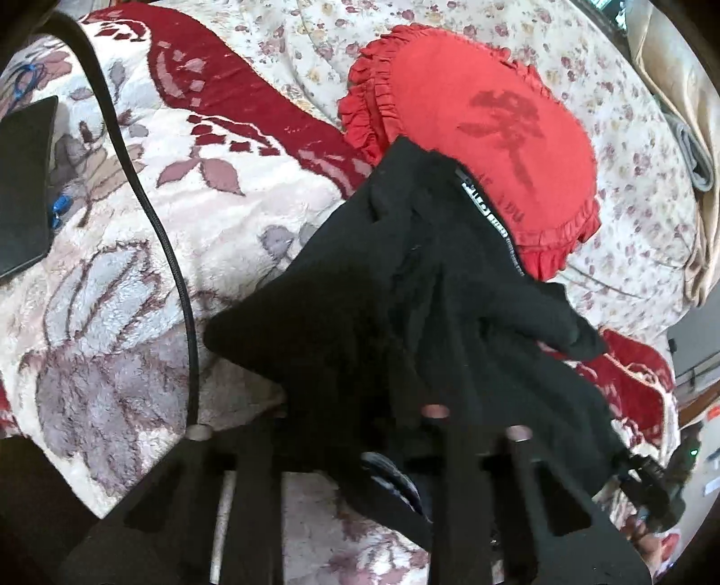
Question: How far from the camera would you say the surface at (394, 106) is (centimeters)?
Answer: Approximately 24.9 centimeters.

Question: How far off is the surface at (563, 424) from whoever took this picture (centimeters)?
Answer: Approximately 16.7 centimeters.

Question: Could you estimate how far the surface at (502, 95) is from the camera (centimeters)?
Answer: Approximately 23.3 centimeters.

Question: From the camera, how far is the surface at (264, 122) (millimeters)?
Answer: Approximately 250 millimeters.

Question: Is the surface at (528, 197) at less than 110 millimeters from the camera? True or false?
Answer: False.

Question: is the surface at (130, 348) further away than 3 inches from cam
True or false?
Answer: True.

